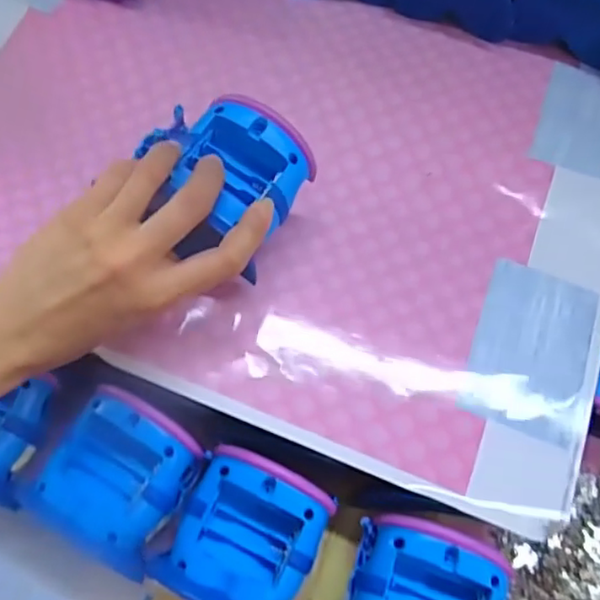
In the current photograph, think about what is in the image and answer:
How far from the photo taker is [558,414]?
0.357 metres

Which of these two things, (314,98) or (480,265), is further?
(314,98)

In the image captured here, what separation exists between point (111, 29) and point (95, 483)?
34.3 centimetres

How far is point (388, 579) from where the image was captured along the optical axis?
337mm

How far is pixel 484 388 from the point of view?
1.184ft

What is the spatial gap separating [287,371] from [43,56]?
1.036ft

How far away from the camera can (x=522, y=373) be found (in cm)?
36.7

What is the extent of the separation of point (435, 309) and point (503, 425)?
0.080 meters

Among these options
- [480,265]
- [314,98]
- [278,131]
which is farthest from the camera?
[314,98]

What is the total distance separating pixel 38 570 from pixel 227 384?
17.4 centimetres

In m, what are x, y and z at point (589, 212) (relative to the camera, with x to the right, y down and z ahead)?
(0.198, -0.060, 0.408)

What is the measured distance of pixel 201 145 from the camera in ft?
1.178

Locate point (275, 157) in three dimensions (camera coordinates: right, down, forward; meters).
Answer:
(-0.015, -0.086, 0.356)

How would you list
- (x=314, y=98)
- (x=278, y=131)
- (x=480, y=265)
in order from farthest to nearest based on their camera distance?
(x=314, y=98) > (x=480, y=265) > (x=278, y=131)

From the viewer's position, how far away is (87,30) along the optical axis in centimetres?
46.9

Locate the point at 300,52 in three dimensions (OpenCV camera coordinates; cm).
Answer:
(0.0, -19.4, 46.2)

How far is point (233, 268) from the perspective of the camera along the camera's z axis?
319 millimetres

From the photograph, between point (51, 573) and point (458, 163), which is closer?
point (51, 573)

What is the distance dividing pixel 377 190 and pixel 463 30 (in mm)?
168

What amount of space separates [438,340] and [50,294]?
22.4 centimetres

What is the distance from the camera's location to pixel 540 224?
0.407m

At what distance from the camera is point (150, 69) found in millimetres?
453

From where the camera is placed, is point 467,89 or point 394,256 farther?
point 467,89
